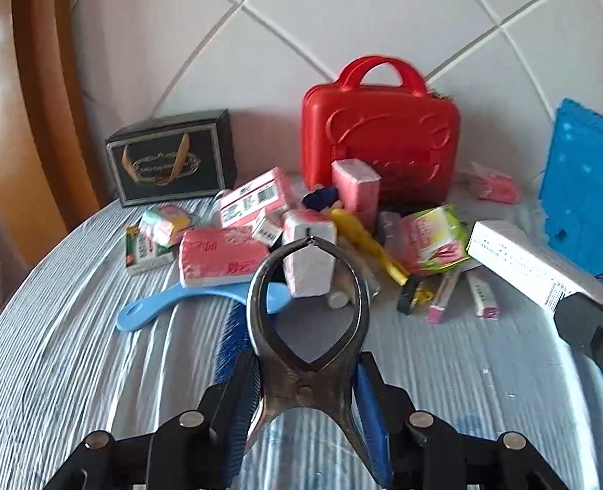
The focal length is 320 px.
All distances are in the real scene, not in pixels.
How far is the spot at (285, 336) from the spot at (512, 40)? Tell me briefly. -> Looks like 31.9 in.
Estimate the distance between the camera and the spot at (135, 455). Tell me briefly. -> 2.3 in, roughly.
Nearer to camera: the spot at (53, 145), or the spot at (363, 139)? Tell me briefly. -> The spot at (363, 139), by the look of it.
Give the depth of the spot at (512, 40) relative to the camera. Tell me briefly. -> 20.4 in.
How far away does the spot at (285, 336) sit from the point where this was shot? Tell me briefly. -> Somewhere near 14.6 in.
